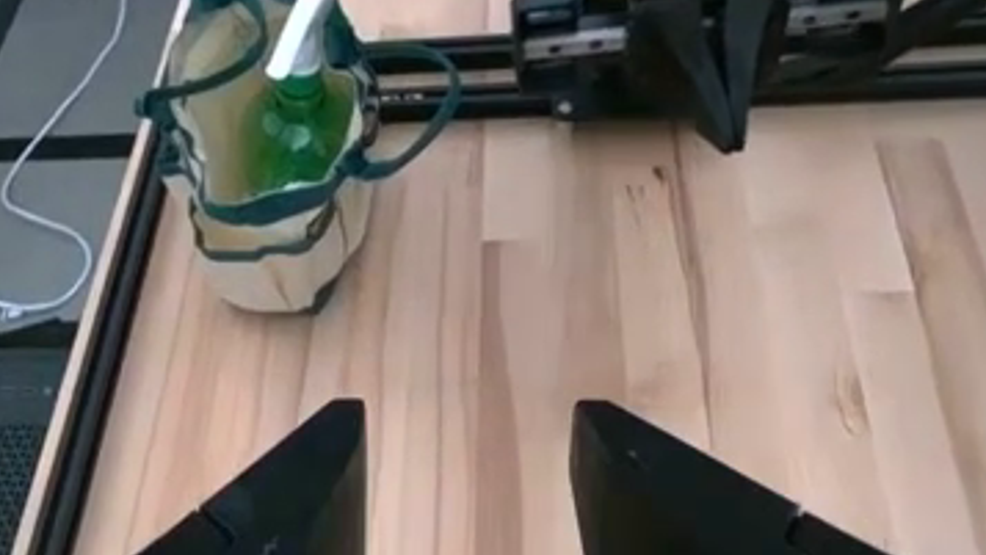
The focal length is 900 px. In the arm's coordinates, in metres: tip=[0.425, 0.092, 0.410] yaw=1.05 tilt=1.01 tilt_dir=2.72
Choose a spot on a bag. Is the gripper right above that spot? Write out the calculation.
Bag: pixel (280, 238)
Spot straight below the gripper: below the picture
Error right in the picture ≈ -0.124 m
Error up in the picture ≈ 0.294 m
Picture right, in the arm's axes = (cos(yaw), sin(yaw)) = (cos(1.05), sin(1.05)) = (0.498, 0.867)
Picture up, in the arm's axes = (-sin(yaw), cos(yaw)) = (-0.867, 0.498)
Move = error right × picture right + error up × picture up = -0.124 × (0.498, 0.867) + 0.294 × (-0.867, 0.498) = (-0.317, 0.039) m
Goal = tip + move = (0.425, 0.092) + (-0.317, 0.039) = (0.108, 0.131) m
Length of the move = √((-0.317)² + 0.039²) = 0.319 m
Lined up (within 0.02 m)? 0.319 ≥ 0.02, so no
